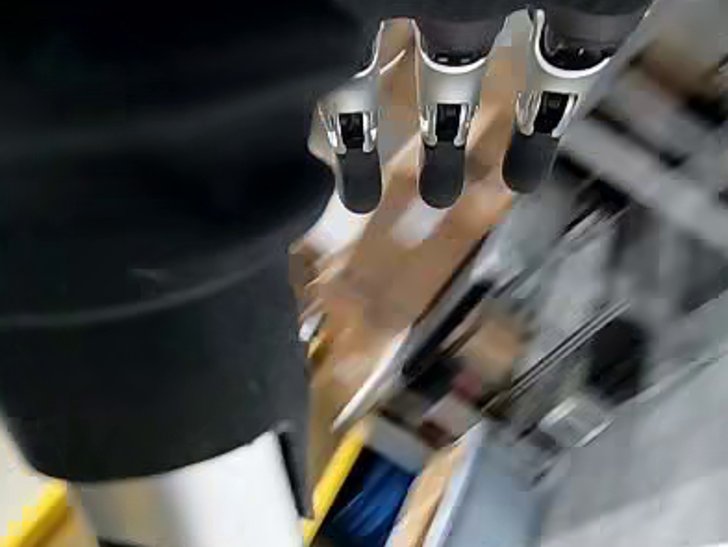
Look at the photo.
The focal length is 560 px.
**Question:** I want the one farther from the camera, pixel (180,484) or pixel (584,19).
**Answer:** pixel (584,19)

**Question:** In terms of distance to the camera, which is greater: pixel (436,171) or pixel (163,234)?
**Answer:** pixel (436,171)

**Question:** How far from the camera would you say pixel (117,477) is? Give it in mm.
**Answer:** about 62 mm

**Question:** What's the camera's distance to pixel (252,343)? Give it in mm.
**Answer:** about 61 mm

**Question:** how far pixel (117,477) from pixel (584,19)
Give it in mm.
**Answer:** about 100 mm

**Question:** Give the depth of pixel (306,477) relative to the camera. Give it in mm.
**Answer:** about 79 mm

